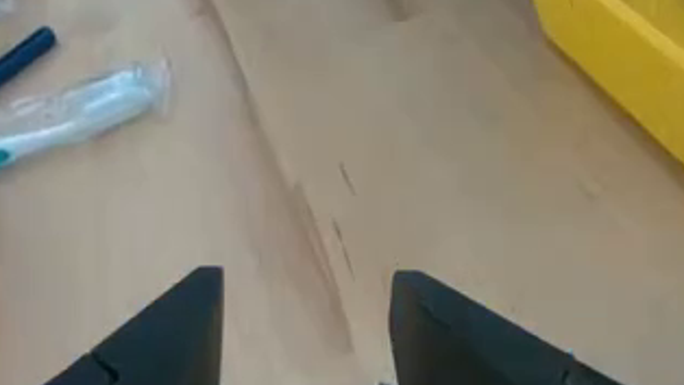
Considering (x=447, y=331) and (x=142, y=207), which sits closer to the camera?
(x=447, y=331)

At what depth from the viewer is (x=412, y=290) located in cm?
9.9

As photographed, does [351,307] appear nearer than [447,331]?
No

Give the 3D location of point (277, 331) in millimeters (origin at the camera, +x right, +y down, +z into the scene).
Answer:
(-21, 45, 229)

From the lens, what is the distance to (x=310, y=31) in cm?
32.4

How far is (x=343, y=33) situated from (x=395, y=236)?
4.53 inches

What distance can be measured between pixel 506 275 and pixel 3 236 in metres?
0.204

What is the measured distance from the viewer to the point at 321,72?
12.00 inches

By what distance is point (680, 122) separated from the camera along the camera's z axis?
213 millimetres

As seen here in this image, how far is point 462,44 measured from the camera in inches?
11.58

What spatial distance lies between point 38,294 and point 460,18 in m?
0.206

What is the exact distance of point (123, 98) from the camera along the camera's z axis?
1.017ft

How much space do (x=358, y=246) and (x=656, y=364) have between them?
0.093 meters

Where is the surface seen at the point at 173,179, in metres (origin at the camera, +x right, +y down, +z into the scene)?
(-0.069, -0.005, 0.285)

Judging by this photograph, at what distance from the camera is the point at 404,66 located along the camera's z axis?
11.59 inches

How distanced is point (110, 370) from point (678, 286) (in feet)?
0.605

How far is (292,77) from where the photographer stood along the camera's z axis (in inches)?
12.09

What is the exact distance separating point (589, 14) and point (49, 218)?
0.219 metres

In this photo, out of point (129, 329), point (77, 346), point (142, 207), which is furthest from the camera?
point (142, 207)

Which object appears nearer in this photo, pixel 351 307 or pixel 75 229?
pixel 351 307

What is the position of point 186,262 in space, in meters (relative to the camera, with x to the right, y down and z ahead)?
(-0.057, 0.026, 0.255)

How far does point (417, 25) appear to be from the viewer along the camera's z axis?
31.0 cm

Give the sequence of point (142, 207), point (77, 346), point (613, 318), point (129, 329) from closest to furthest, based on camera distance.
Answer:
point (129, 329)
point (613, 318)
point (77, 346)
point (142, 207)
